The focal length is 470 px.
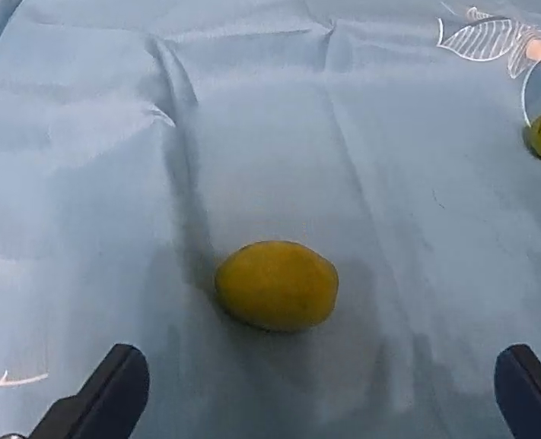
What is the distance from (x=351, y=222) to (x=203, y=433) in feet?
0.395

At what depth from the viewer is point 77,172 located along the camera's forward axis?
206 mm

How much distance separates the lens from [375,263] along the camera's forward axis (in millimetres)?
207

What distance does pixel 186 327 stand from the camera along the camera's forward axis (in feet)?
0.498

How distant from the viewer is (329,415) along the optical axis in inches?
6.31

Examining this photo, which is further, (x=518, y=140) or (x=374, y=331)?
(x=518, y=140)

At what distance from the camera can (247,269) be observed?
0.167 m

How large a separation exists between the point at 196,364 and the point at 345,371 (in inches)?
2.33

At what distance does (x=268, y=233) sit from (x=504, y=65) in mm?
235

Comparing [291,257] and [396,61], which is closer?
[291,257]

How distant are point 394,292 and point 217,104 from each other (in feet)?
0.476

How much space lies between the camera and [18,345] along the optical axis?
165 mm

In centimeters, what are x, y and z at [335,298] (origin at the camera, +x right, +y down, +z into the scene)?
(2.4, 3.0, 17.5)

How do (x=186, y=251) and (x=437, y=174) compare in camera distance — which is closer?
(x=186, y=251)

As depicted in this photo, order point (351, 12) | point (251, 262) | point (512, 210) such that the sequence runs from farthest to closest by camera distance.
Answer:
point (351, 12) → point (512, 210) → point (251, 262)

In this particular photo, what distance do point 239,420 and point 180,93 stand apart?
0.578 feet

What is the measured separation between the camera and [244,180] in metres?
0.230

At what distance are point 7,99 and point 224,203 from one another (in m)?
0.136

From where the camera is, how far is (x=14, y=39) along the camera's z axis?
26.5 cm

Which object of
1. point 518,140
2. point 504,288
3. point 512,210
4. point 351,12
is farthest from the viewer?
point 351,12

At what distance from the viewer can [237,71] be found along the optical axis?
270mm

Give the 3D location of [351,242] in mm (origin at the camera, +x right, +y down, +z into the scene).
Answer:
(37, 11, 213)

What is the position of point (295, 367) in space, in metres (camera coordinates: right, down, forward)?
(0.009, 0.056, 0.172)
